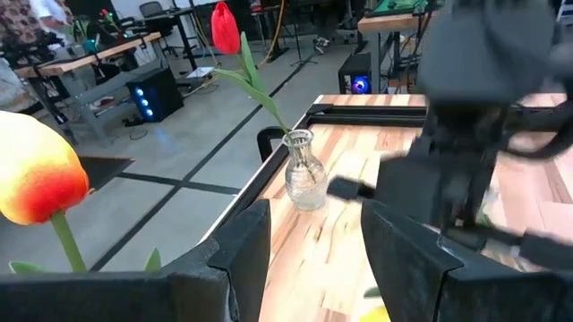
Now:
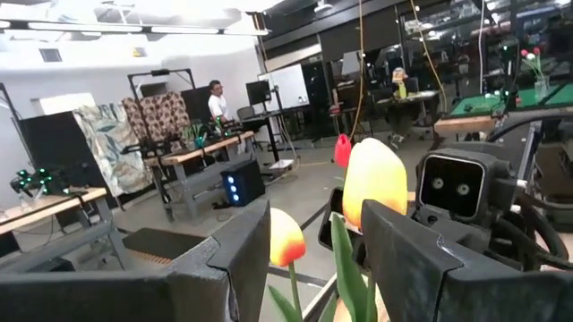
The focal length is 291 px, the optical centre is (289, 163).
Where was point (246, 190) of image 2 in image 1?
[161, 103]
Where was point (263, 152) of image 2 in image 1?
[178, 59]
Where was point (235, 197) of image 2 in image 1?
[149, 112]
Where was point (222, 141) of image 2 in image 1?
[121, 45]
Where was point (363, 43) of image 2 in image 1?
out of view
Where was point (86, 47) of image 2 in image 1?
out of view
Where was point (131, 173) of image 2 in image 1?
[4, 89]
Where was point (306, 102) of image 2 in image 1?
out of view
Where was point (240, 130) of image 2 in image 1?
[144, 31]
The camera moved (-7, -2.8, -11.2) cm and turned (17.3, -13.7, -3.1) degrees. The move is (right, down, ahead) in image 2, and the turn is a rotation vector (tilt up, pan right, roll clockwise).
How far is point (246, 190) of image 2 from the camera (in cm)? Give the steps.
In image 1: (161, 103)
Lens distortion: small
Without the rotation = (161, 103) rotated by (-17.3, 13.7, 3.1) degrees = (240, 189)
Shift in x = 240 - 246 = -6 px, too small to triangulate
Depth by eye ~ 372.6 cm
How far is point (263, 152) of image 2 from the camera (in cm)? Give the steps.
In image 1: (178, 59)
Lens distortion: small
Without the rotation = (178, 59) rotated by (-17.3, 13.7, 3.1) degrees = (260, 151)
Shift in x = 260 - 263 = -3 px, too small to triangulate
Depth by eye ~ 576.5 cm
